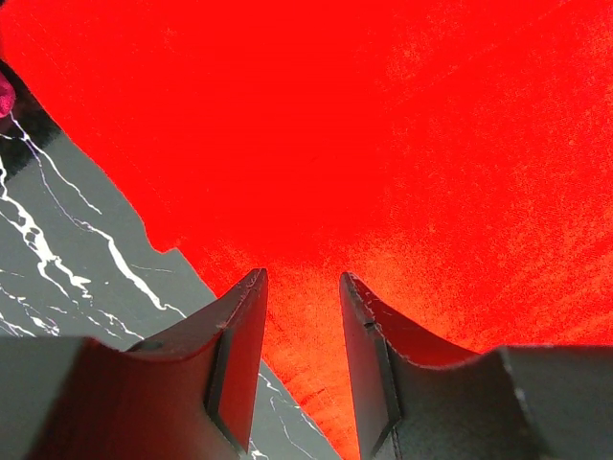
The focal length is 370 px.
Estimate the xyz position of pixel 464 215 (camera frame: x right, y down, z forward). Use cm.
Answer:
(6.5, -0.8, 15.6)

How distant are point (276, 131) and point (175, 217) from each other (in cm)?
6.4

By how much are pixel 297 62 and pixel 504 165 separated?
88mm

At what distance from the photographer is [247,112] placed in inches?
5.90

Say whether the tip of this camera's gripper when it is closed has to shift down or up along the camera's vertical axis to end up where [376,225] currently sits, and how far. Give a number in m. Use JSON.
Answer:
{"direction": "up", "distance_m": 0.023}

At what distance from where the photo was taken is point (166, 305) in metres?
0.213

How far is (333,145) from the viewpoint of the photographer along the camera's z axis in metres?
0.152

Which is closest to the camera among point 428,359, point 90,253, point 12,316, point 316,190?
point 428,359

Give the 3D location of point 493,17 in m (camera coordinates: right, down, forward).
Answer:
(0.062, -0.071, 0.122)

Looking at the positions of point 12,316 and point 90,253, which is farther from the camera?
point 12,316

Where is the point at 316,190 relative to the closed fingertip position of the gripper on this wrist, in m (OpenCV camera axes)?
(0.006, -0.038, 0.013)

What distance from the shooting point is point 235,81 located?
5.71 inches

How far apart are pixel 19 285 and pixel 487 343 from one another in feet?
0.889

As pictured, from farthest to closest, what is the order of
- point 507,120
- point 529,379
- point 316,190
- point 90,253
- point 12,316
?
point 12,316, point 90,253, point 316,190, point 507,120, point 529,379

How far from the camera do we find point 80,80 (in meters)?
0.149

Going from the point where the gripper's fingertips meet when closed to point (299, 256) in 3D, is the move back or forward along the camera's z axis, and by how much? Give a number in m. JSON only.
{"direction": "forward", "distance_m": 0.030}

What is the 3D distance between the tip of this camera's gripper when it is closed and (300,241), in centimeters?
3.0

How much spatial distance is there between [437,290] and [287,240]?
0.074 meters

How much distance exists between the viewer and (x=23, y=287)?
0.749 feet

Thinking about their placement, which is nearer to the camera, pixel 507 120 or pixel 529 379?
pixel 529 379

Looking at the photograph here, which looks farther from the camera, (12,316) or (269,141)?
(12,316)

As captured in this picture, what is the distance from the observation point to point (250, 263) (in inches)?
7.31

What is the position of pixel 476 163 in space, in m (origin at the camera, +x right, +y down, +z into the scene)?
(0.066, -0.027, 0.145)

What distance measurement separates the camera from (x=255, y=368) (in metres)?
0.122

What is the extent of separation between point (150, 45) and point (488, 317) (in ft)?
0.613

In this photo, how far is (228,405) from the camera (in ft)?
0.266

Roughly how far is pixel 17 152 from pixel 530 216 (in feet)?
0.787
